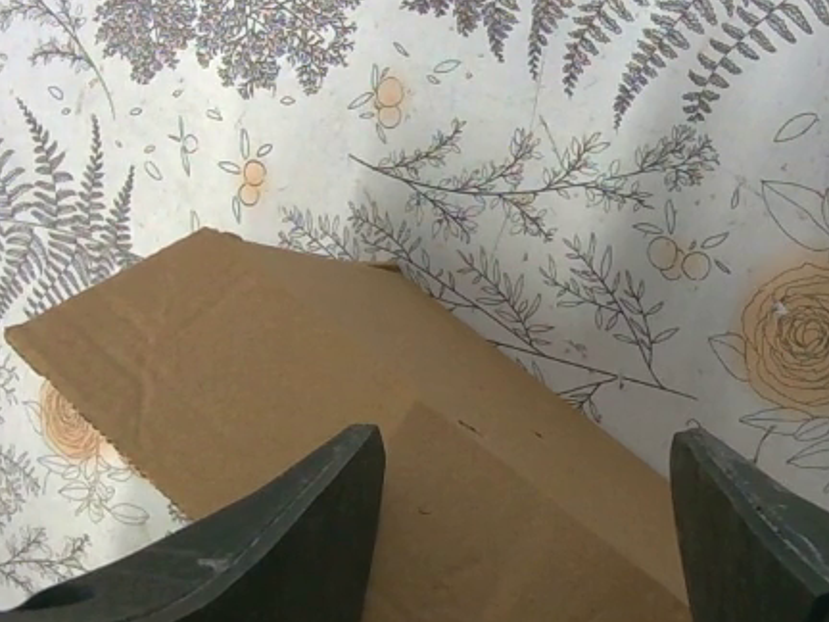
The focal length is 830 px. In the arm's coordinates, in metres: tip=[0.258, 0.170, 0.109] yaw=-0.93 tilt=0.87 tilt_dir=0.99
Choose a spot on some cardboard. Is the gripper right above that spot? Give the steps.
Cardboard: at (248, 344)
Where the gripper would land: (665, 377)
Error right in the picture ≈ -0.058 m
Error up in the picture ≈ 0.017 m
Picture right, in the arm's axes = (cos(yaw), sin(yaw)) = (cos(-0.93), sin(-0.93)) = (0.598, -0.802)
Picture up, in the arm's axes = (-sin(yaw), cos(yaw)) = (0.802, 0.598)
Move = error right × picture right + error up × picture up = -0.058 × (0.598, -0.802) + 0.017 × (0.802, 0.598) = (-0.021, 0.057) m
Target = tip + move = (0.258, 0.170) + (-0.021, 0.057) = (0.237, 0.227) m
Distance to move = √((-0.021)² + 0.057²) = 0.061 m
Lined up (within 0.02 m)? 0.061 ≥ 0.02, so no
